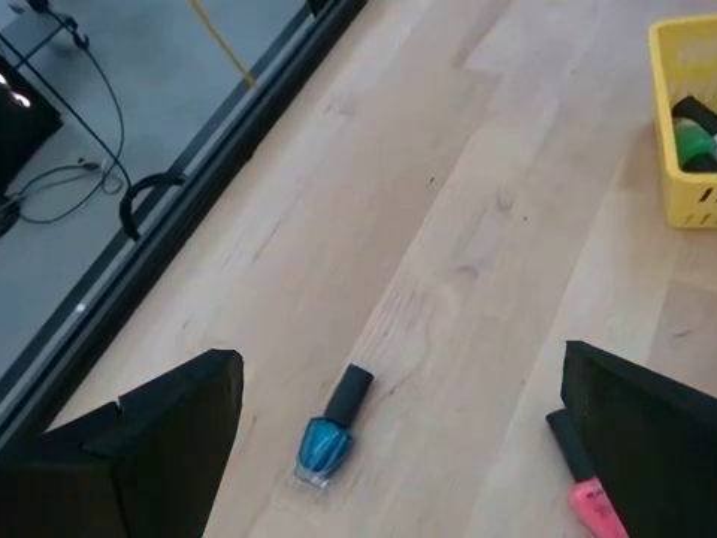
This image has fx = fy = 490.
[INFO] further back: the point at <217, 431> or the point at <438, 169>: The point at <438, 169>.
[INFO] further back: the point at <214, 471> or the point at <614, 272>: The point at <614, 272>.
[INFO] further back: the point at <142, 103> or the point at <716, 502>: The point at <142, 103>.
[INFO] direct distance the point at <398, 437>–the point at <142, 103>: 210.3 centimeters.
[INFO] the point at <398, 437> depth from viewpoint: 24.9 centimeters.
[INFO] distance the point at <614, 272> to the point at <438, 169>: 12.8 centimeters.
